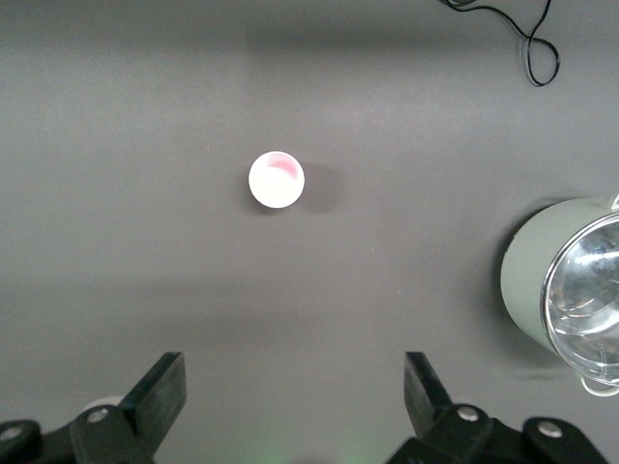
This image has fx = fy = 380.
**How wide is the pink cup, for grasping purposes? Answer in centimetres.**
8.2 cm, roughly.

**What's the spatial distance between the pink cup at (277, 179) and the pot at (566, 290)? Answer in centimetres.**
They're about 50.2 cm apart.

